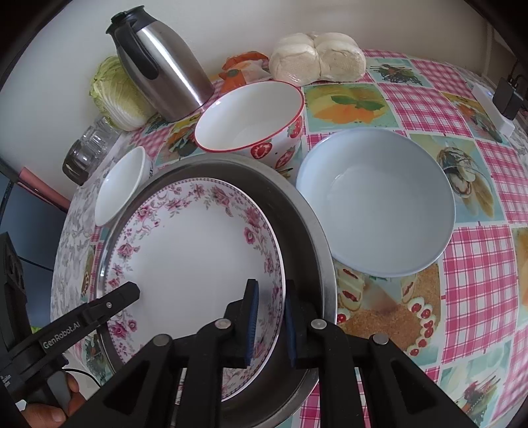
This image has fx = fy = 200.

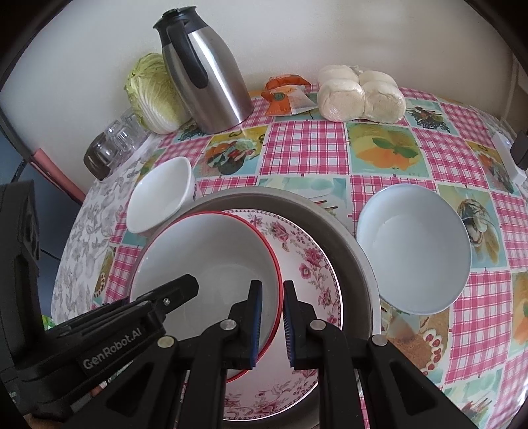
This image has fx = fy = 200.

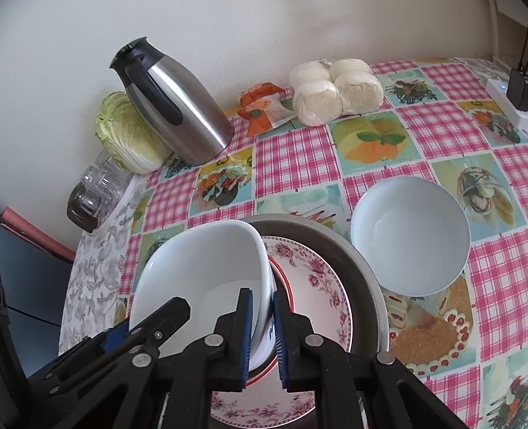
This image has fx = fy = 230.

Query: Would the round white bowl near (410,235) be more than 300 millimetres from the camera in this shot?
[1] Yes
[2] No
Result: 2
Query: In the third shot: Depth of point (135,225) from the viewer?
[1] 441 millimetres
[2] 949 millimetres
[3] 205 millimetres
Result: 1
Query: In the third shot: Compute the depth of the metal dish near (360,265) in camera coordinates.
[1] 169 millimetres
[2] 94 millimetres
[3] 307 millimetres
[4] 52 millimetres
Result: 1
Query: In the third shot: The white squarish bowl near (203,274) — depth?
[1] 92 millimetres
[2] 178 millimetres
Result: 2
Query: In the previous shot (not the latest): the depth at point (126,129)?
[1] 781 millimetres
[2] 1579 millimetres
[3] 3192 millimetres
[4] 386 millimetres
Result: 4
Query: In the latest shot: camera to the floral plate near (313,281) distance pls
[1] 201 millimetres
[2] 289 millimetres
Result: 1
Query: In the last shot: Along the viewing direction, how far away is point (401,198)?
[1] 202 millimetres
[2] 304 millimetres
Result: 1
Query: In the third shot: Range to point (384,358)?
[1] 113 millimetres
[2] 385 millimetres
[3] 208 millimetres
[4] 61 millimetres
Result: 4
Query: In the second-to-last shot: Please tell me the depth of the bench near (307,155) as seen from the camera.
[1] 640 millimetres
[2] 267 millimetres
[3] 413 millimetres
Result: 2
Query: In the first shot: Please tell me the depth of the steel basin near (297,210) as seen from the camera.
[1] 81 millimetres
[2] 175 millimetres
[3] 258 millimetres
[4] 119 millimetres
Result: 4
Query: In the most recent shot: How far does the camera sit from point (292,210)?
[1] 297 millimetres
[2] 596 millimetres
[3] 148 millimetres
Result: 1
